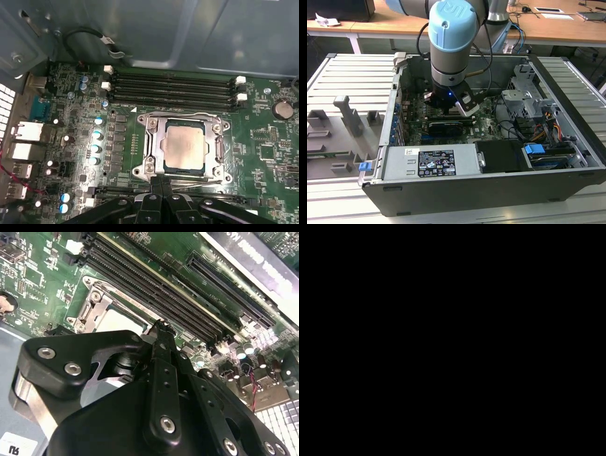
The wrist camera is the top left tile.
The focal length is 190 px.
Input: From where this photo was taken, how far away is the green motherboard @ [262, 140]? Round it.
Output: Roughly 20 centimetres.
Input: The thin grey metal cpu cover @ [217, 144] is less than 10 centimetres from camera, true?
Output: No.
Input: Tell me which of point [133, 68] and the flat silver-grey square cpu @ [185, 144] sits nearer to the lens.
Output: The flat silver-grey square cpu @ [185, 144] is closer.
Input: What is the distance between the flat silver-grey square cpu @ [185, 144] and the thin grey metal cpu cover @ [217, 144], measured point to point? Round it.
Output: I'd say 3 centimetres.
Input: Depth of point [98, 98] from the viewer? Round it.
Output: It's roughly 21 centimetres from the lens.
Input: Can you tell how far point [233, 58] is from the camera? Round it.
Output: Around 19 centimetres.
